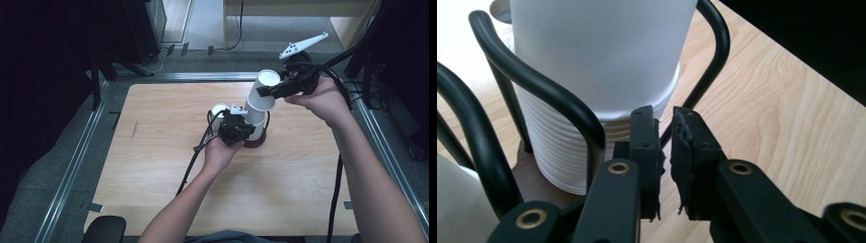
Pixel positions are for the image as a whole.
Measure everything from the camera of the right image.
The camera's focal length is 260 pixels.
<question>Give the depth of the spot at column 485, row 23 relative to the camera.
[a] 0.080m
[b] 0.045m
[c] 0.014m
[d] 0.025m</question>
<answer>a</answer>
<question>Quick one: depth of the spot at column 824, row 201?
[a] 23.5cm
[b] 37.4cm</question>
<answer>a</answer>
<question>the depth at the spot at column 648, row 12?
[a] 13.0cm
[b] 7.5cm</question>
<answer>b</answer>
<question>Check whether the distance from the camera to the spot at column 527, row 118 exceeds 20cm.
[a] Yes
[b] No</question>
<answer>b</answer>
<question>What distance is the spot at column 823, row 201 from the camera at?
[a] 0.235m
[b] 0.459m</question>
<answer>a</answer>
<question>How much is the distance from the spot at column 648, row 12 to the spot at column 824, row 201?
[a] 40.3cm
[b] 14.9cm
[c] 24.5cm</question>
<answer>c</answer>
